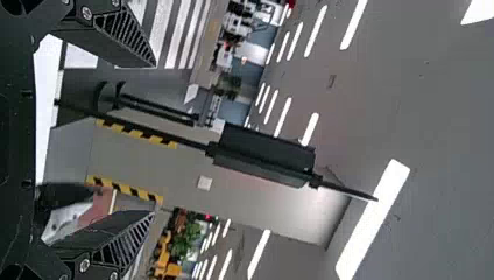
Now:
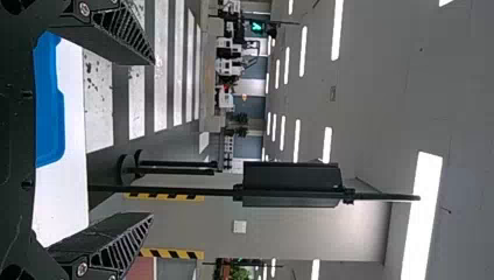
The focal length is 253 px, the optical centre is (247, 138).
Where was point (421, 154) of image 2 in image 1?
[392, 162]
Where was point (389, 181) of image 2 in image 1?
[356, 178]
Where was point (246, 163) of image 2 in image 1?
[227, 125]
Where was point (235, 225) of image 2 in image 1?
[201, 181]
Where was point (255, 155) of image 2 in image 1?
[238, 121]
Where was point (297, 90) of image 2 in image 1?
[298, 69]
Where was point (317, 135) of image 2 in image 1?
[303, 118]
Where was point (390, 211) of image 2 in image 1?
[348, 205]
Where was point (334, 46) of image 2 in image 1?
[347, 35]
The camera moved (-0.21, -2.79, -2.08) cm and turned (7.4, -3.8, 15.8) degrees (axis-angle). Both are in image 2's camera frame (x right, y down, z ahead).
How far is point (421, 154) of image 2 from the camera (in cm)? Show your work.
In image 1: (392, 162)
Lens distortion: small
Corrected for the turn = (392, 162) rotated by (-7.4, 3.8, -15.8) degrees = (422, 151)
Shift in y = 151 - 154 = -3 px, too small to triangulate
Depth: about 210.6 cm
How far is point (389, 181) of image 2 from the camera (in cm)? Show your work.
In image 1: (356, 178)
Lens distortion: small
Corrected for the turn = (356, 178) rotated by (-7.4, 3.8, -15.8) degrees = (391, 178)
Shift in y = 178 - 181 = -3 px, too small to triangulate
Depth: about 255.5 cm
